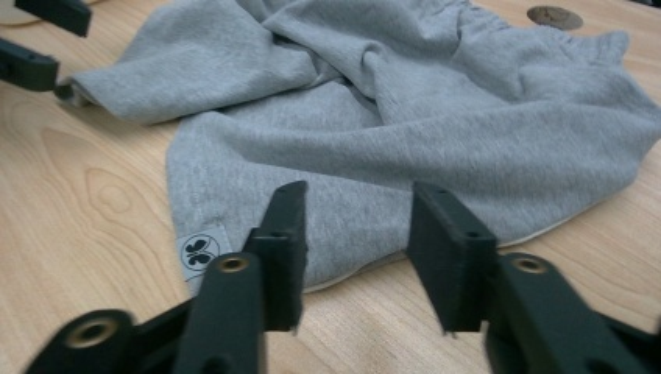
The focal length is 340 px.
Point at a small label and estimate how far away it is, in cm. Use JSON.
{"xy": [203, 245], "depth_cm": 16.3}
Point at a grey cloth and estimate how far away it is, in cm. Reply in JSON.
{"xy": [360, 97], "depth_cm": 22.7}
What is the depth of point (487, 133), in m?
0.173
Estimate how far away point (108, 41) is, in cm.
29.3
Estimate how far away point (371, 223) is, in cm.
16.2
